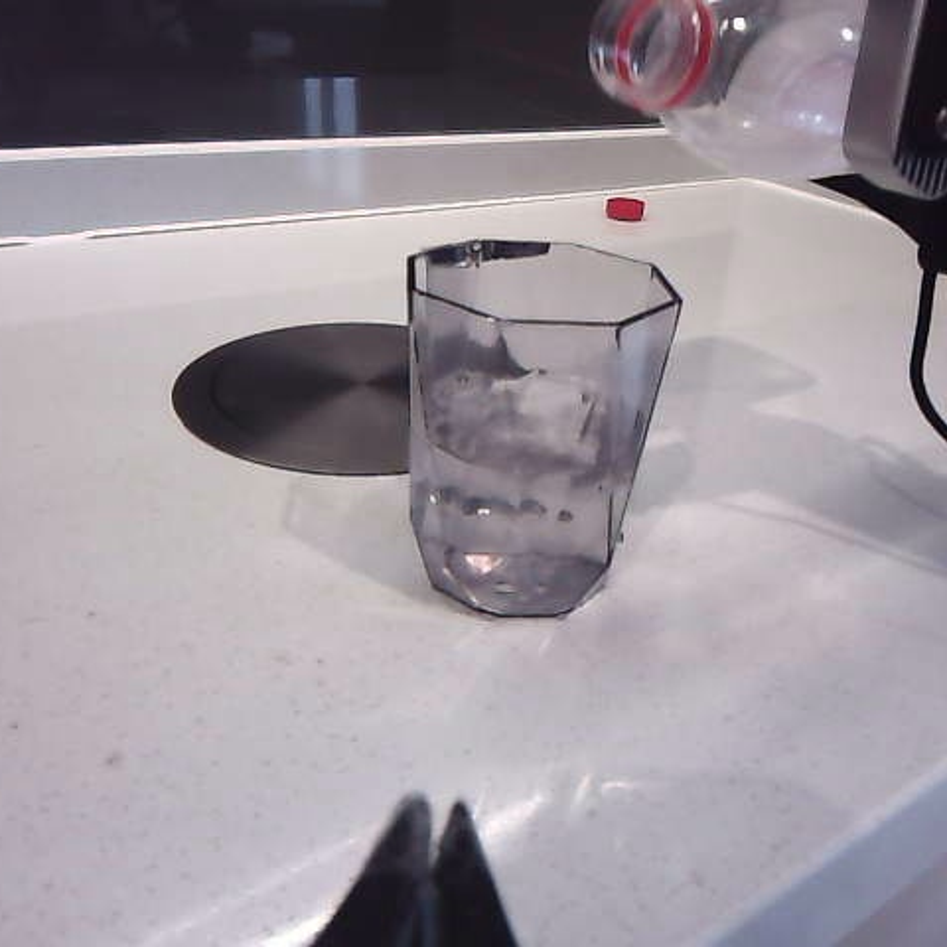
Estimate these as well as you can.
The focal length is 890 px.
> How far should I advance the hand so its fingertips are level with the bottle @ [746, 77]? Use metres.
Roughly 0.213 metres ahead of the tips.
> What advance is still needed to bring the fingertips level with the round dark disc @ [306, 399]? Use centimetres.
Estimated 31.1 centimetres.
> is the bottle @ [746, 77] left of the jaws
no
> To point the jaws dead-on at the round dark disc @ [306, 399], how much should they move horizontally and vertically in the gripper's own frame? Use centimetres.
Go 9.3 centimetres to the left and 8.9 centimetres down.
